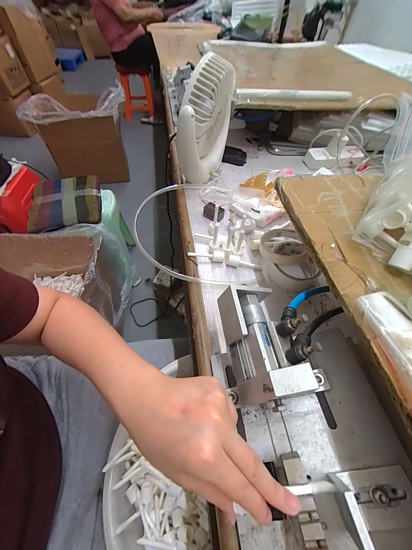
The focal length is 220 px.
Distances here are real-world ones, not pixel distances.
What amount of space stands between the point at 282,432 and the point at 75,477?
0.308 metres

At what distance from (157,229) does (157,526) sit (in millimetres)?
1555

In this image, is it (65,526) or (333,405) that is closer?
(333,405)

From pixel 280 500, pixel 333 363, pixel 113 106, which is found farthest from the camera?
pixel 113 106

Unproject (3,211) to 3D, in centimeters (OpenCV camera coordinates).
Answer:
(-84.2, -26.2, 89.9)

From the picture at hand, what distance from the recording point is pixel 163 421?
16.5 cm

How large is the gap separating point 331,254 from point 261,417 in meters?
0.189

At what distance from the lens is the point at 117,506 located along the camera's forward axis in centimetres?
33.4

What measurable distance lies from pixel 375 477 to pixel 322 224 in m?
0.246

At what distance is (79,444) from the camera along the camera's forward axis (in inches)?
13.14

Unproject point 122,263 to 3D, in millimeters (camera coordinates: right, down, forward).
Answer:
(-326, -43, 845)

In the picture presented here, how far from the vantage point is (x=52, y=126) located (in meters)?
1.324

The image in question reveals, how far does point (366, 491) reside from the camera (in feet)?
0.598

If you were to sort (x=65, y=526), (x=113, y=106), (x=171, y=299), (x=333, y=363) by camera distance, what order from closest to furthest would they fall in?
(x=333, y=363)
(x=65, y=526)
(x=171, y=299)
(x=113, y=106)

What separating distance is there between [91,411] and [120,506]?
0.149 meters

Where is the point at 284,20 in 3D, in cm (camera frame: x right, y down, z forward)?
(50.3, -162.4, 138.6)

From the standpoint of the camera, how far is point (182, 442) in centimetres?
14.9

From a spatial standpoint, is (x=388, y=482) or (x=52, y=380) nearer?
(x=388, y=482)

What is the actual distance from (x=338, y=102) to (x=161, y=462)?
2.623 feet

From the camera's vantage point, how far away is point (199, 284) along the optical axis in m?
0.353

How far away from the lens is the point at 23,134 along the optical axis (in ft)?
6.716

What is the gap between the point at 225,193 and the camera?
1.650 ft

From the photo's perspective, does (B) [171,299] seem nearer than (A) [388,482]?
No
